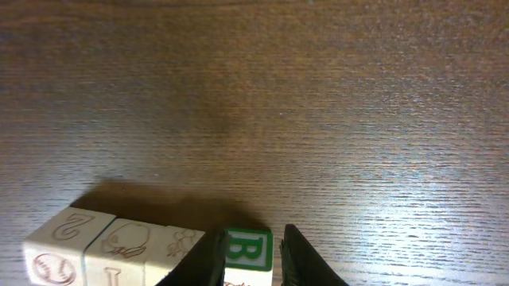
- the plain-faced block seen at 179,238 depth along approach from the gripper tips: 3 cm.
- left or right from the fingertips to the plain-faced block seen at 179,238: Left.
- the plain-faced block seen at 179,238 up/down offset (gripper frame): 3 cm down.
